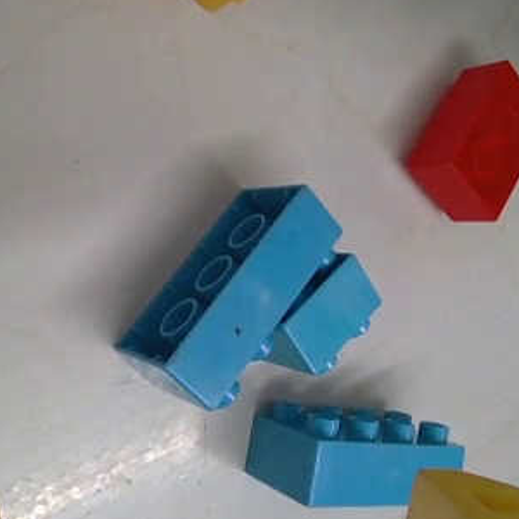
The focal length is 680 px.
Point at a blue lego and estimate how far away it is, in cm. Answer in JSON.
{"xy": [331, 457], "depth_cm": 19.2}
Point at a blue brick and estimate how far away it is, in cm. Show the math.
Position in the image: (338, 301)
Edge pixels: (292, 368), (363, 272)
Span in pixels = √((363 − 292)² + (368 − 272)²) = 119 px
Real span ≈ 3.4 cm
Depth = focal length × real span ÷ span in pixels = 680 × 3.4 ÷ 119 = 19.4 cm
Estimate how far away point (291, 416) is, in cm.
20.8
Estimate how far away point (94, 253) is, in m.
0.19
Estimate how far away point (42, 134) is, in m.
0.18
